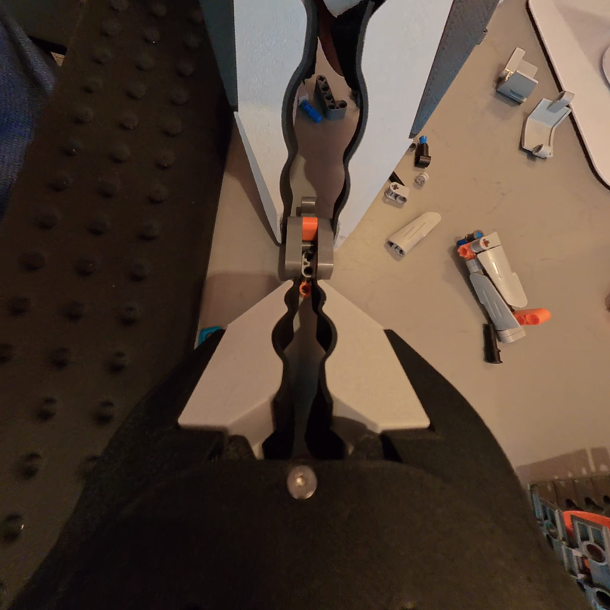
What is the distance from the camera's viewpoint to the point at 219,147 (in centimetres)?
16.0

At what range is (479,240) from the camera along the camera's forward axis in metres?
0.148

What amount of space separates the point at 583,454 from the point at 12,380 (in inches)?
11.79

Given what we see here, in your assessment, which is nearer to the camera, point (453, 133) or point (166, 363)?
point (166, 363)

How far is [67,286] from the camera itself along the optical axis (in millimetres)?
122

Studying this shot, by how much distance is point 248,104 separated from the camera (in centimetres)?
10.1

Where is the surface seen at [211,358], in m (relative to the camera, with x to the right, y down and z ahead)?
(-0.030, 0.017, 0.081)

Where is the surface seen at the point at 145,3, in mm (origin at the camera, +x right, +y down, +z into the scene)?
(-102, -193, 164)

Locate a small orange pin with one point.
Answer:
(304,288)

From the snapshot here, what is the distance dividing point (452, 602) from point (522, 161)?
0.874 ft

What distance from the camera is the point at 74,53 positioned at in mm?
150

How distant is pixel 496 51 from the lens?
0.222m

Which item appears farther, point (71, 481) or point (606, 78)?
point (606, 78)

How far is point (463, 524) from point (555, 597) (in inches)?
0.57

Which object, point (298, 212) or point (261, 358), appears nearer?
point (261, 358)

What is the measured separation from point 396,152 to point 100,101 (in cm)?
16.7

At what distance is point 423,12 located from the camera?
0.262ft

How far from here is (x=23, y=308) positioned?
117mm
